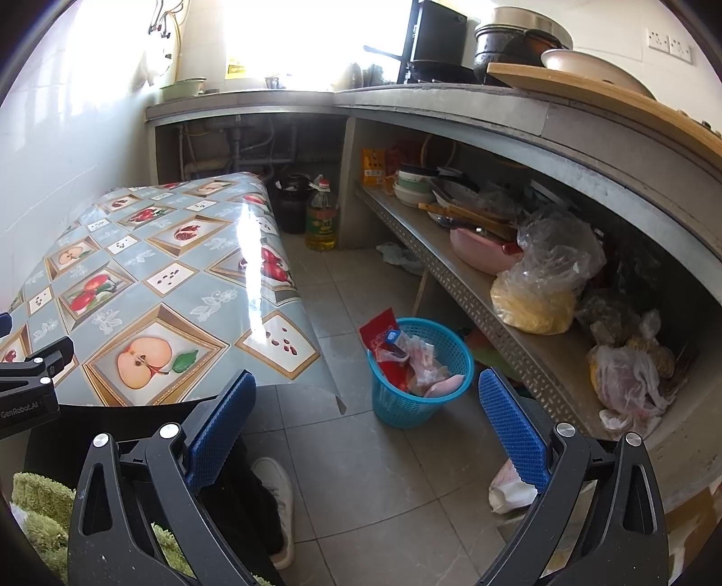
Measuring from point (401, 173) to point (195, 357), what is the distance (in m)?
0.902

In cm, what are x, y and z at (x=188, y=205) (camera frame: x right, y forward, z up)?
(-40.8, 51.0, 20.7)

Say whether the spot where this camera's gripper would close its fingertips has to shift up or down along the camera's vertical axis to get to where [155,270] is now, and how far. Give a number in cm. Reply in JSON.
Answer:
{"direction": "up", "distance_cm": 7.5}

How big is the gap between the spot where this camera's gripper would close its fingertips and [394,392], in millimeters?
437

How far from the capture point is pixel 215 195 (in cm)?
56.4

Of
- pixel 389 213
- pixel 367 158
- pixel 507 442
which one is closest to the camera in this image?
pixel 507 442

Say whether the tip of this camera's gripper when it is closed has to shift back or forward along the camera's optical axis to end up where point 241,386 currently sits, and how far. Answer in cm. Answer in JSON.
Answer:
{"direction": "back", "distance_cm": 3.3}

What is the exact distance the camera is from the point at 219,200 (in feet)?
1.760

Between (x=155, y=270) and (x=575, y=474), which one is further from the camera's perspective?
(x=155, y=270)

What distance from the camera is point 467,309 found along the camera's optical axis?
596 mm

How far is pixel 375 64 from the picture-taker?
1198mm

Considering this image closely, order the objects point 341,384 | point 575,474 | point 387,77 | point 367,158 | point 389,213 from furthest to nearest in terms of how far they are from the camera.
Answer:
point 387,77 → point 367,158 → point 389,213 → point 341,384 → point 575,474

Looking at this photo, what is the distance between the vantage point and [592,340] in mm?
463

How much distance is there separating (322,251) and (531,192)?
0.965 meters

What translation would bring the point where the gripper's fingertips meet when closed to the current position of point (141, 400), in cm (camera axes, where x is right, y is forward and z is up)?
(-19.9, 4.0, -5.3)

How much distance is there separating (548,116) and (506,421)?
0.376m

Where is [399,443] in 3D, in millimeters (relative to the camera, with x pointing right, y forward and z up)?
(78, 640, -374)

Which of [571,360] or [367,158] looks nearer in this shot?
[571,360]

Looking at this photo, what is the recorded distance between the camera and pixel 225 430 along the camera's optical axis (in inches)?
3.14

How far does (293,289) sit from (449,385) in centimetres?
40.3

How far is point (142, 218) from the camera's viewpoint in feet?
1.458

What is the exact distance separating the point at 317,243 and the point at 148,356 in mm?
1151

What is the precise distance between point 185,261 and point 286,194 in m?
1.068

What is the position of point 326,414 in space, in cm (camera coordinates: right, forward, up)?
(-11.3, 68.2, -31.0)

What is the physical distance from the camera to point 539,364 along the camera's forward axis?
42.4cm

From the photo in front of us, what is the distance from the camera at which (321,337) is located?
89.6 centimetres

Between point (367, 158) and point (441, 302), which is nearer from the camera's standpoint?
point (441, 302)
